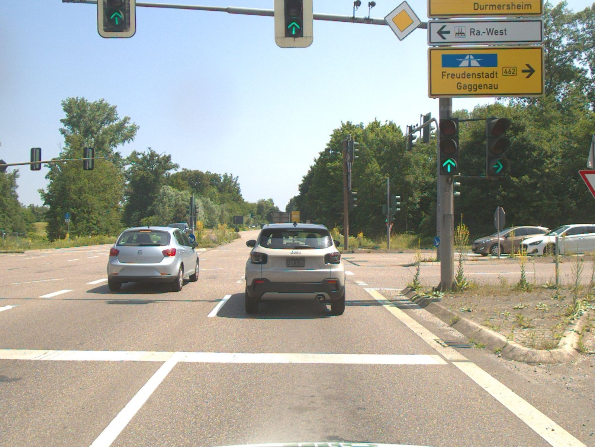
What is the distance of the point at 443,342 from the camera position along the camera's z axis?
8057 mm

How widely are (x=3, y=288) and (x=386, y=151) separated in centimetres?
4973

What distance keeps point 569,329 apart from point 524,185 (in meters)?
43.7

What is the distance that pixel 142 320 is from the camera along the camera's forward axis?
9589mm

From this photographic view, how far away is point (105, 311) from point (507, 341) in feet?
22.2

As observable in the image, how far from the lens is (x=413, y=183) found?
5961 cm

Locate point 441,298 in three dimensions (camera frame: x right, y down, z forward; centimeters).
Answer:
(282, 140, 1180)

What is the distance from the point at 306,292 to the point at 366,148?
56896 millimetres

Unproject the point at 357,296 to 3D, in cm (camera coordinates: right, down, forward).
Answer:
(131, 152, 1314)

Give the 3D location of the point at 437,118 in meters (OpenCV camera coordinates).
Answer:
(5.65, -4.04, 24.27)

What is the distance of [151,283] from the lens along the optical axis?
13162 millimetres

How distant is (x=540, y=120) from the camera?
176ft

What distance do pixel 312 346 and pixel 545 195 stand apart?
149ft

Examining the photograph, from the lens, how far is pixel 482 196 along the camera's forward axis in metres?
50.0

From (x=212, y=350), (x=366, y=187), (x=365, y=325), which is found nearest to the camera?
(x=212, y=350)

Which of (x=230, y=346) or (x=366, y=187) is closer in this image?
(x=230, y=346)

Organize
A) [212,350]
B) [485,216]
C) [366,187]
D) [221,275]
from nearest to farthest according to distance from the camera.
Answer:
1. [212,350]
2. [221,275]
3. [485,216]
4. [366,187]

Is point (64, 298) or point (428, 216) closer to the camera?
point (64, 298)

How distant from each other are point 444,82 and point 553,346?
6828 mm

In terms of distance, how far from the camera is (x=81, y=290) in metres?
14.0

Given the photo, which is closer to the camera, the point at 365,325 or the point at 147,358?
the point at 147,358

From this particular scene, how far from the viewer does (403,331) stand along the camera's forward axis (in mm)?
8839

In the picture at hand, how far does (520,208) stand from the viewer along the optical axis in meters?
49.3
